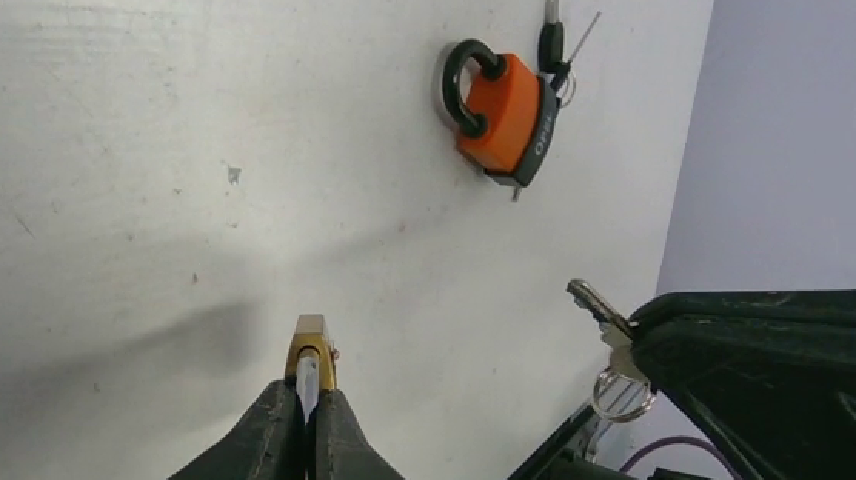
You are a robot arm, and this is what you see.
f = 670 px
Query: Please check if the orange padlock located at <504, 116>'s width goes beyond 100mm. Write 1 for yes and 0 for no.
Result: 0
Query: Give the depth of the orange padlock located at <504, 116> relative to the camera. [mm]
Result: 268mm
